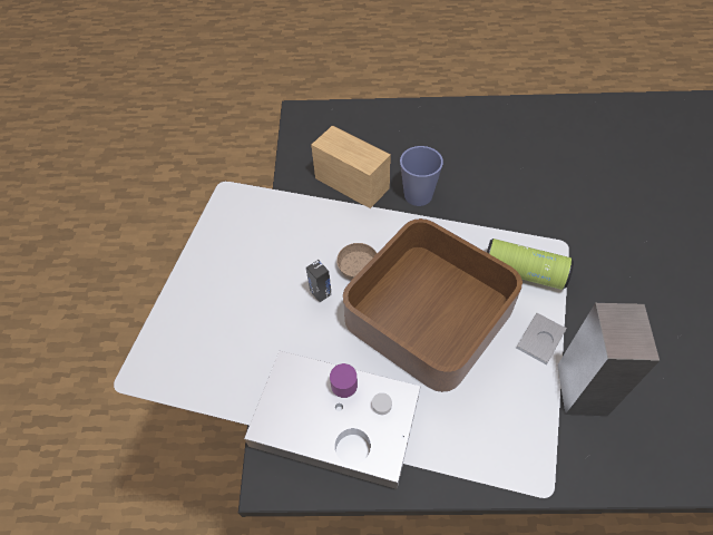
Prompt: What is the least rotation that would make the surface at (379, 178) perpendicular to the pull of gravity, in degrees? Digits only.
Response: 90

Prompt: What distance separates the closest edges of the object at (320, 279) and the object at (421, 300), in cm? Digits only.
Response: 4

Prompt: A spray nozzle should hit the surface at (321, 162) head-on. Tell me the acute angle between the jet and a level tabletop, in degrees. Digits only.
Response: 0

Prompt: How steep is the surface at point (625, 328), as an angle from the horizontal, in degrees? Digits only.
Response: 0

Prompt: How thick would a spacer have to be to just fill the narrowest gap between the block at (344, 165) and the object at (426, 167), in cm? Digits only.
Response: 2

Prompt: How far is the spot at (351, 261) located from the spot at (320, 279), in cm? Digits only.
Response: 11

